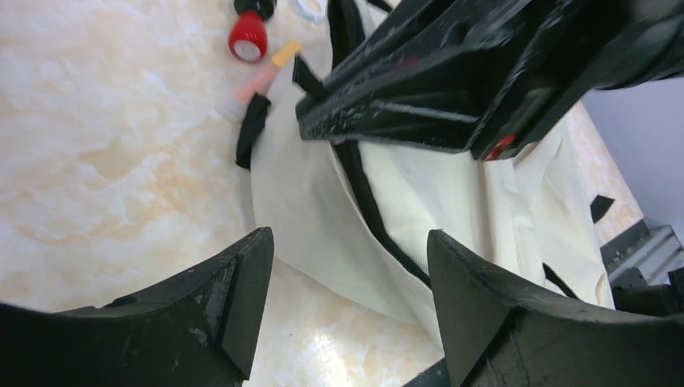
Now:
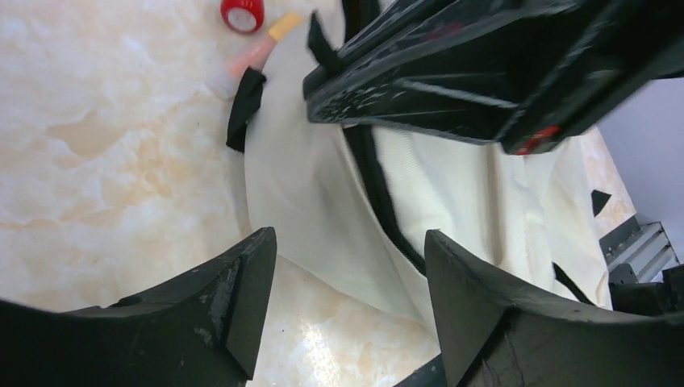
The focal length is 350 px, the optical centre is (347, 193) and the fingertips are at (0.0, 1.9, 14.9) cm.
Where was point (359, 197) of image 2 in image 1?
[349, 204]
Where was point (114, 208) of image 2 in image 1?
[137, 223]
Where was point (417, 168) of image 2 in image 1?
[400, 177]
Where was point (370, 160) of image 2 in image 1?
[357, 171]
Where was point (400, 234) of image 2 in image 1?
[387, 236]
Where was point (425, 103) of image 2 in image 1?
[400, 120]
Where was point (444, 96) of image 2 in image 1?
[414, 114]
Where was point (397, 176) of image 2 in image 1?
[381, 184]
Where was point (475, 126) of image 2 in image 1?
[447, 138]
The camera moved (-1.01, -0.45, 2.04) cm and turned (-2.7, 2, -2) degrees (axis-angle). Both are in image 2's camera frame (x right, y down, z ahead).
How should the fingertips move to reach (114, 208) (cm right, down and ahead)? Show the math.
In image 1: (137, 223)
Lens distortion: small
With the camera's turn undone = (137, 223) rotated by (2.7, -2, 2) degrees = (120, 199)
Disparity in y = 199 - 208 = -9 px, too small to triangulate
Estimated depth ≈ 22.0 cm
Right of the camera ≈ -14.8 cm
Down from the camera ≈ 0.9 cm
From the fingertips = (right, down, depth) - fingertips = (-14.8, 0.9, 22.0) - (0.0, 1.9, 14.9) = (-14.8, -1.0, 7.1) cm
Would closing now pinch that exact spot? no
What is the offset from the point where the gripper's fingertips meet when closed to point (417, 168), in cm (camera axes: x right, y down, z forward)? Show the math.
In image 1: (400, 177)
Lens distortion: small
With the camera's turn undone = (400, 177) rotated by (2.7, -2, 2) degrees = (389, 162)
Disparity in x = 389 - 417 = -28 px
Pixels from centre = 389 - 347 = 42 px
Depth = (focal length × move right - pixels from centre × move ahead) / disparity = (350 × (-1.01) - 42 × 2.04) / (-28) = (-353.5 - 85.68) / (-28) = -439.18 / (-28) = 15.7 cm
Right of the camera = (x - centre x) × depth / focal length = (417 - 347) × 15.7 / 350 = 3.1 cm
Down from the camera = (y - centre y) × depth / focal length = (168 - 193) × 15.7 / 350 = -1.1 cm
From the fingertips = (right, down, depth) - fingertips = (3.1, -1.1, 15.7) - (0.0, 1.9, 14.9) = (3.1, -3.0, 0.8) cm
Would closing now pinch that exact spot? no
